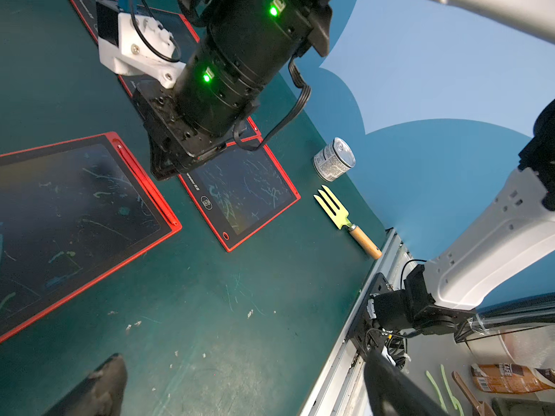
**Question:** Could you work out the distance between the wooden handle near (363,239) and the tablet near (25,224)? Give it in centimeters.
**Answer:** I'd say 53.6 cm.

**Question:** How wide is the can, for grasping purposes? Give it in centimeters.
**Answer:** Approximately 8.9 cm.

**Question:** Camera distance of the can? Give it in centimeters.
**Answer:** Around 51.2 cm.

